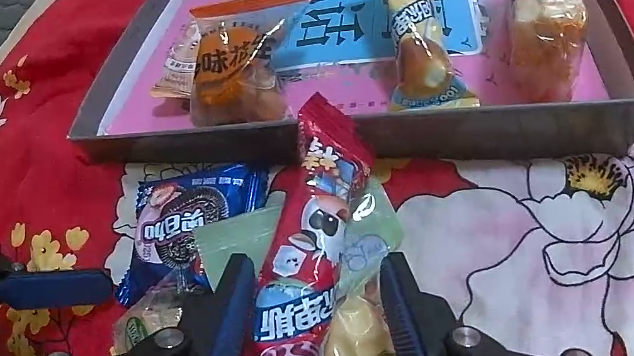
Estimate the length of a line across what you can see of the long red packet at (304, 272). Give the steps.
Actual size ≈ 2.2 cm
Opposite edges: (263, 263), (337, 279)
Size in the image = √((337 - 263)² + (279 - 263)²) = 76 px
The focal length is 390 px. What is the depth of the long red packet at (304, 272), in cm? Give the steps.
Depth = focal length × actual size / size in the image = 390 × 2.2 / 76 = 11.3 cm
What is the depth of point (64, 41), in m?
0.31
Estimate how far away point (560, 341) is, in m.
0.10
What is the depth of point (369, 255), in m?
0.14
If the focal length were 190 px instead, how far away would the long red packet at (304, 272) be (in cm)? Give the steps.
Depth = focal length × actual size / size in the image = 190 × 2.2 / 76 = 5.5 cm
